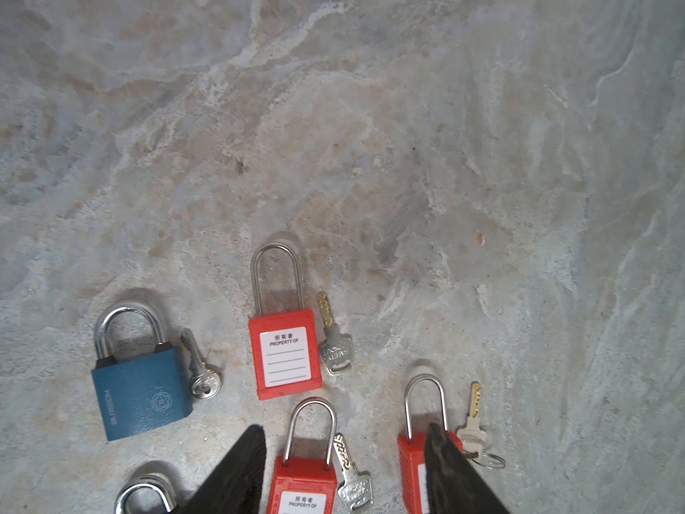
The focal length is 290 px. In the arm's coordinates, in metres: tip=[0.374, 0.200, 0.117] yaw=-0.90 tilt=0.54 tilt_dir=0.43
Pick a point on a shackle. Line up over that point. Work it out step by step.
Shackle: at (310, 400)
Going straight down, the gripper lands at: (315, 372)
Offset right in the picture ≈ -0.002 m
Offset up in the picture ≈ -0.019 m
Picture right, in the arm's axes = (cos(yaw), sin(yaw)) = (cos(-0.90), sin(-0.90)) = (0.622, -0.783)
Picture up, in the arm's axes = (-sin(yaw), cos(yaw)) = (0.783, 0.622)
Move = offset right × picture right + offset up × picture up = -0.002 × (0.622, -0.783) + (-0.019) × (0.783, 0.622) = (-0.016, -0.010) m
Target = tip + move = (0.374, 0.200) + (-0.016, -0.010) = (0.358, 0.190) m
Length of the move = √((-0.016)² + (-0.010)²) = 0.019 m
Lined up before moving (within 0.02 m)? 0.019 < 0.02, so yes
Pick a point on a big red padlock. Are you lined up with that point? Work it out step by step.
Big red padlock: at (413, 463)
Going straight down, the gripper lands at: (315, 372)
Offset right in the picture ≈ 0.064 m
Offset up in the picture ≈ -0.057 m
Picture right, in the arm's axes = (cos(yaw), sin(yaw)) = (cos(-0.90), sin(-0.90)) = (0.622, -0.783)
Picture up, in the arm's axes = (-sin(yaw), cos(yaw)) = (0.783, 0.622)
Move = offset right × picture right + offset up × picture up = 0.064 × (0.622, -0.783) + (-0.057) × (0.783, 0.622) = (-0.005, -0.086) m
Target = tip + move = (0.374, 0.200) + (-0.005, -0.086) = (0.369, 0.114) m
Length of the move = √((-0.005)² + (-0.086)²) = 0.086 m
Lined up (within 0.02 m)? 0.086 ≥ 0.02, so no
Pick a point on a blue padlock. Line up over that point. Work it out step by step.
Blue padlock: at (142, 391)
Going straight down, the gripper lands at: (315, 372)
Offset right in the picture ≈ -0.098 m
Offset up in the picture ≈ -0.006 m
Picture right, in the arm's axes = (cos(yaw), sin(yaw)) = (cos(-0.90), sin(-0.90)) = (0.622, -0.783)
Picture up, in the arm's axes = (-sin(yaw), cos(yaw)) = (0.783, 0.622)
Move = offset right × picture right + offset up × picture up = -0.098 × (0.622, -0.783) + (-0.006) × (0.783, 0.622) = (-0.066, 0.073) m
Target = tip + move = (0.374, 0.200) + (-0.066, 0.073) = (0.308, 0.273) m
Length of the move = √((-0.066)² + 0.073²) = 0.098 m
Lined up before moving (within 0.02 m)? 0.098 ≥ 0.02, so no
